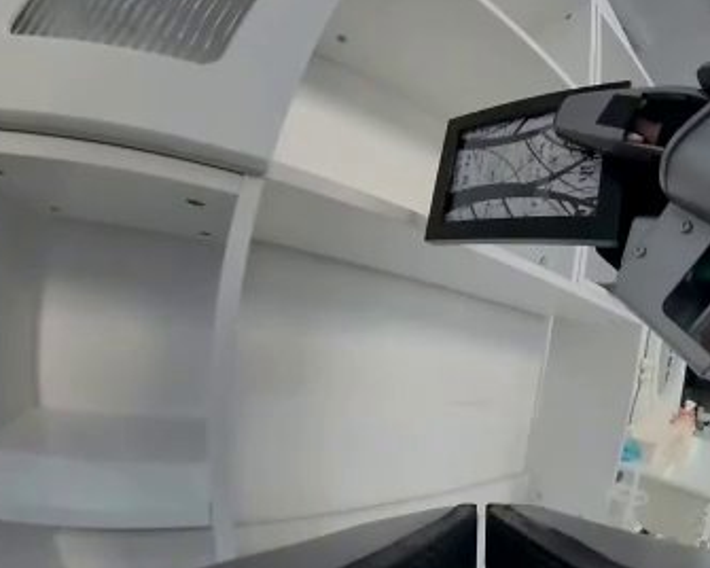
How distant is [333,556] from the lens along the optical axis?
67mm

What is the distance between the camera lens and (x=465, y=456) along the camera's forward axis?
1.894ft

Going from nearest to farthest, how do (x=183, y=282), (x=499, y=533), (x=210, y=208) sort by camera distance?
1. (x=499, y=533)
2. (x=210, y=208)
3. (x=183, y=282)

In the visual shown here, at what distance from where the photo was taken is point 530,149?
0.190 metres

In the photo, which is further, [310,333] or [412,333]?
[412,333]

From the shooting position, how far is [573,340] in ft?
2.006

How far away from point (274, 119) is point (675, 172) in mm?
242

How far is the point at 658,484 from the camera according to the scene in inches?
24.80

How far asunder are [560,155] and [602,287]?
367 mm

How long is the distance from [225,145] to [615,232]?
0.803ft

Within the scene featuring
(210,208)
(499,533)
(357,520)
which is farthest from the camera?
(357,520)

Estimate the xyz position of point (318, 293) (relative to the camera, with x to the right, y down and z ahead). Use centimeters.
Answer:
(-5.4, 1.4, 50.1)

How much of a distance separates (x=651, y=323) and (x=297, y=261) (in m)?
0.451

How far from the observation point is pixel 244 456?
44.4 centimetres

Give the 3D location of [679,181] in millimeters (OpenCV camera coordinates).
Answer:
(112, -46, 78)

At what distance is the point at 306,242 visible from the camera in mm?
441

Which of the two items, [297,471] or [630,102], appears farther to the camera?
[297,471]

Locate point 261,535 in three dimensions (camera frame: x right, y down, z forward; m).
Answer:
(-0.175, 0.373, 0.429)

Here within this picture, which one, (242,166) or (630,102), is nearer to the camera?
(630,102)

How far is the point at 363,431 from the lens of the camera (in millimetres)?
508

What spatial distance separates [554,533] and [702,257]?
4.61 inches

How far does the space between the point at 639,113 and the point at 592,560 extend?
0.183 metres

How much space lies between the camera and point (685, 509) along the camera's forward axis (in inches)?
19.92
